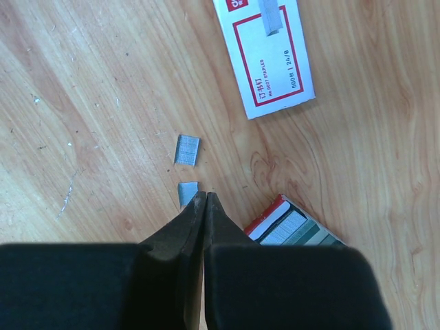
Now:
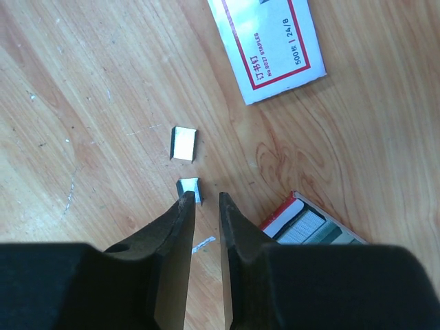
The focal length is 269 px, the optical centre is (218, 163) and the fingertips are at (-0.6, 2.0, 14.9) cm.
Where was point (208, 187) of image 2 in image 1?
[206, 190]
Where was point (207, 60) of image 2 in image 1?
[214, 78]
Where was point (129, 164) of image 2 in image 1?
[132, 168]
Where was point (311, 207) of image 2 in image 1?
[296, 207]
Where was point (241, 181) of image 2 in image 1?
[236, 185]
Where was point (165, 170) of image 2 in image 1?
[166, 174]
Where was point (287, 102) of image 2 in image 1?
[279, 117]
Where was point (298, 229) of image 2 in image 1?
[284, 227]
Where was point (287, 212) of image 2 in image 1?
[276, 212]
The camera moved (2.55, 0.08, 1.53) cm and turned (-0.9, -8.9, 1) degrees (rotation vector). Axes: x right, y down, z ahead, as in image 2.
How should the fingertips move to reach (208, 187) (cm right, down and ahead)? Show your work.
Match in image 1: (206, 190)
Lens distortion: small
Without the rotation = (206, 190) rotated by (0.9, 8.9, -1) degrees = (248, 186)
Disparity in x = 248 - 208 = 40 px
Pixels from centre = 248 - 218 = 30 px
Depth = (focal length * move right - pixels from centre * move ahead) / disparity = (269 * 2.55 - 30 * 1.53) / 40 = (685.95 - 45.9) / 40 = 640.05 / 40 = 16.0 cm
Right of the camera = (x - centre x) * depth / focal length = (208 - 218) * 16.0 / 269 = -0.6 cm
Down from the camera = (y - centre y) * depth / focal length = (187 - 163) * 16.0 / 269 = 1.4 cm
From the fingertips = (right, down, depth) - fingertips = (-0.6, 1.4, 16.0) - (-0.6, 2.0, 14.9) = (0.0, -0.6, 1.1) cm
Is that point where the fingertips would close? maybe
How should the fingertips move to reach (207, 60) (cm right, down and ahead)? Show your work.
Match in image 1: (214, 78)
Lens distortion: small
Without the rotation = (214, 78) rotated by (0.9, 8.9, -1) degrees = (255, 72)
Disparity in x = 255 - 207 = 48 px
Pixels from centre = 255 - 218 = 37 px
Depth = (focal length * move right - pixels from centre * move ahead) / disparity = (269 * 2.55 - 37 * 1.53) / 48 = (685.95 - 56.61) / 48 = 629.34 / 48 = 13.1 cm
Right of the camera = (x - centre x) * depth / focal length = (207 - 218) * 13.1 / 269 = -0.5 cm
Down from the camera = (y - centre y) * depth / focal length = (60 - 163) * 13.1 / 269 = -5.0 cm
From the fingertips = (right, down, depth) - fingertips = (-0.5, -5.0, 13.1) - (-0.6, 2.0, 14.9) = (0.1, -7.0, -1.8) cm
Is that point where the fingertips would close? no
